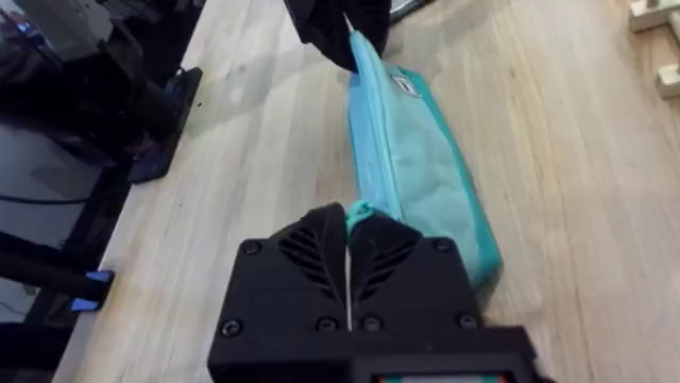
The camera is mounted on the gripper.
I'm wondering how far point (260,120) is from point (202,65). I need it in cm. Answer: Looks like 23.0 centimeters.
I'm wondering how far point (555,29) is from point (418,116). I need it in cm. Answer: Looks like 16.4 centimeters.
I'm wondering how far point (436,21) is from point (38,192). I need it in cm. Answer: Looks like 243.4 centimeters.
